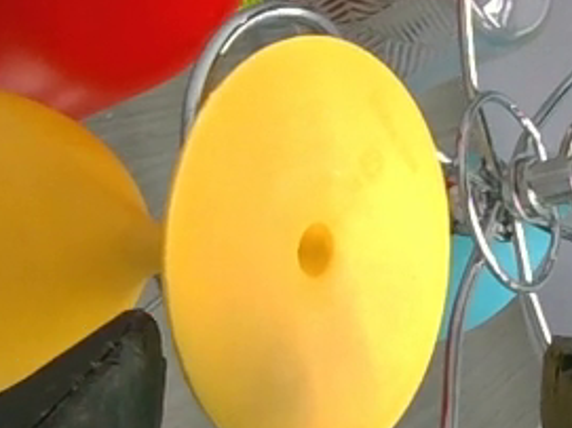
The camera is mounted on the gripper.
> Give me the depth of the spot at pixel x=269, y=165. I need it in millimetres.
It's 149 millimetres away.
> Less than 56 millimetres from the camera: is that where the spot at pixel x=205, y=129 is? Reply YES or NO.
NO
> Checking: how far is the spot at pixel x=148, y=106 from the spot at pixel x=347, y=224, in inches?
Somewhere around 17.1 inches.
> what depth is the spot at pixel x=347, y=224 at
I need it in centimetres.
Estimated at 16.5 centimetres.
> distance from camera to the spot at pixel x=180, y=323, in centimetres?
Looks like 13.5 centimetres.
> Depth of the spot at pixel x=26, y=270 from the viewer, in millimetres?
196 millimetres, roughly.
